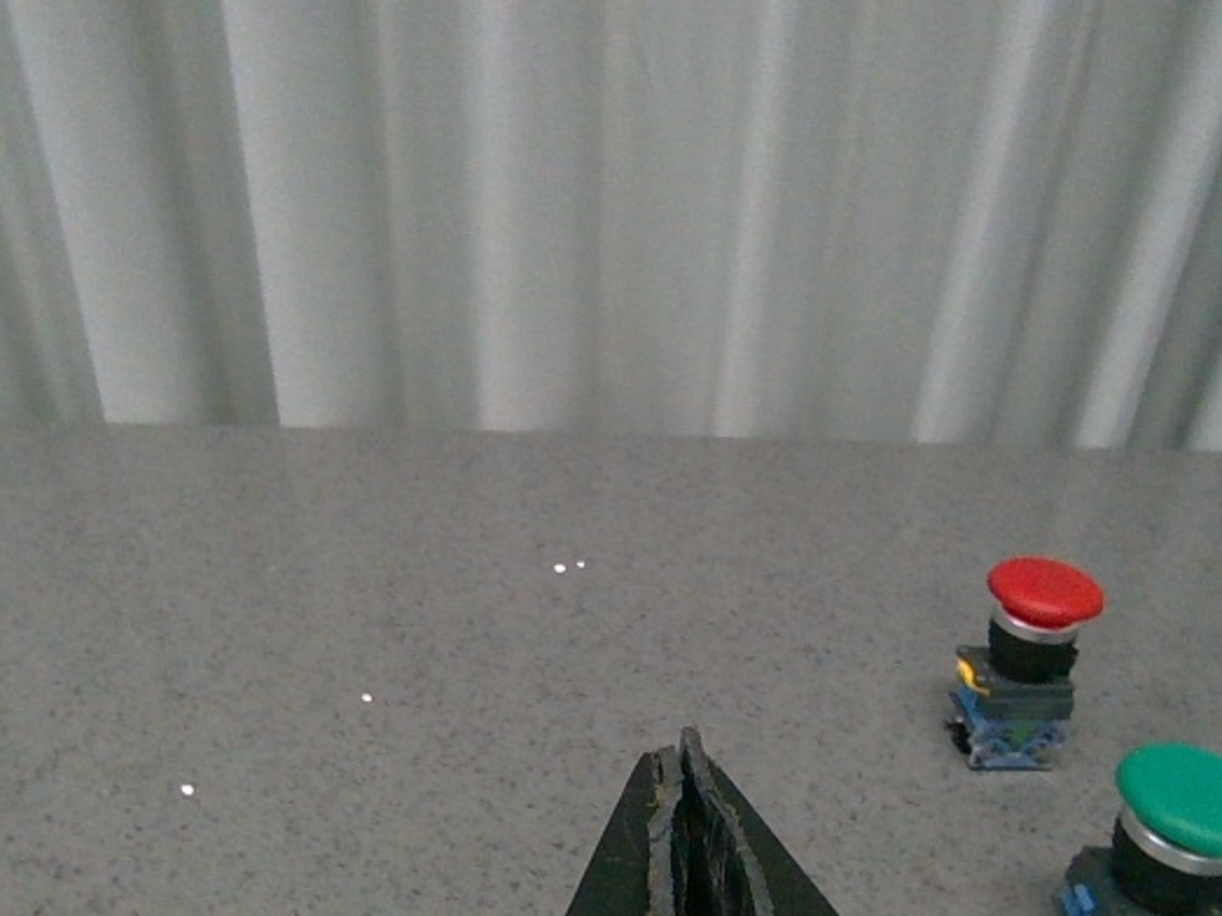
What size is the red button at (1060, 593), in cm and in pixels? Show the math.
Physical span ≈ 3.6 cm
Edge pixels: (994, 593), (1101, 593)
Apparent span = 1101 − 994 = 107 px
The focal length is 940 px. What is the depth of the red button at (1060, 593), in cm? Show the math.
Distance from the camera = focal length × physical span ÷ apparent span = 940 × 3.6 ÷ 107 = 31.6 cm
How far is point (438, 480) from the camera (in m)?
0.588
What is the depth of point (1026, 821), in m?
0.332
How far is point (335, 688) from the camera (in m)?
0.396
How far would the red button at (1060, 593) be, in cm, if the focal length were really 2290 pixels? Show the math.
Distance from the camera = focal length × physical span ÷ apparent span = 2290 × 3.6 ÷ 107 = 77.0 cm
